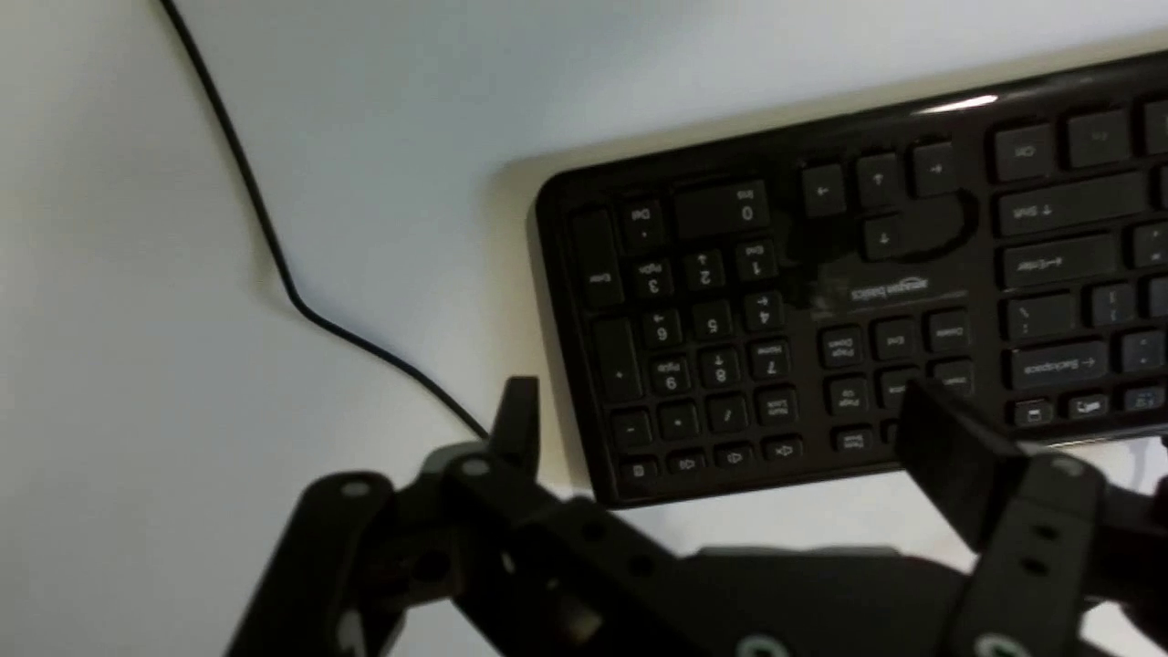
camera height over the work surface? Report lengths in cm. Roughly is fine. Roughly 26 cm.
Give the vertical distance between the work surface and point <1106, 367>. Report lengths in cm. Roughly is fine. Roughly 2 cm.
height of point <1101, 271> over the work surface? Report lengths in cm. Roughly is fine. Roughly 2 cm.
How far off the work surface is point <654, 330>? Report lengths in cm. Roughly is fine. Roughly 2 cm.
